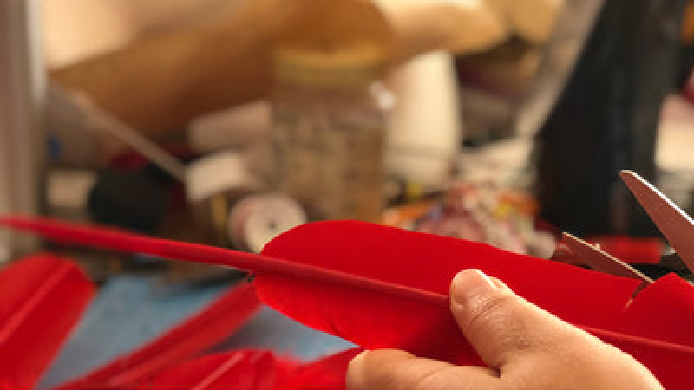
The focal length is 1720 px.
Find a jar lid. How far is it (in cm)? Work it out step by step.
Location: (330, 65)
Endpoints: (274, 66), (387, 65)
Span in pixels = sqrt((387 - 274)^2 + (66 - 65)^2) = 113 px
Real span ≈ 6.9 cm
Distance from the camera = focal length * real span / span in pixels = 1720 * 6.9 / 113 = 105.0 cm
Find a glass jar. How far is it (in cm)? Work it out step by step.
Location: (332, 129)
Endpoints: (325, 51), (339, 217)
Span in pixels = sqrt((339 - 325)^2 + (217 - 51)^2) = 167 px
Real span ≈ 10.3 cm
Distance from the camera = focal length * real span / span in pixels = 1720 * 10.3 / 167 = 106.1 cm
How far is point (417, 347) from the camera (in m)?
0.622
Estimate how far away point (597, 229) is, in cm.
108.5
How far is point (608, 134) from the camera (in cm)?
106.3
